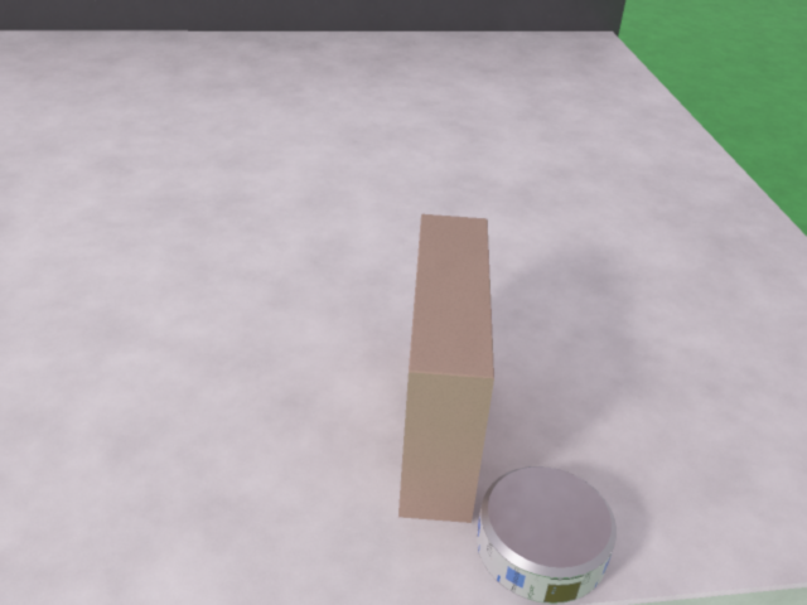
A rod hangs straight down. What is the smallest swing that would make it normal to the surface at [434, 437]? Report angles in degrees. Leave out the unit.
90

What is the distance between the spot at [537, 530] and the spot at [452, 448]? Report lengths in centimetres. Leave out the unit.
7.3

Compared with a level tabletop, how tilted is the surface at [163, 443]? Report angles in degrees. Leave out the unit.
0

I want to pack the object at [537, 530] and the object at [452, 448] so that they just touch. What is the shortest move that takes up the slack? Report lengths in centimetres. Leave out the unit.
0.5

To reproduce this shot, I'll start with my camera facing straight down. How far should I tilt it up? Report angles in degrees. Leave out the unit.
52

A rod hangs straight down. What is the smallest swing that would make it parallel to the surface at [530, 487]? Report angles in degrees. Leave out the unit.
90

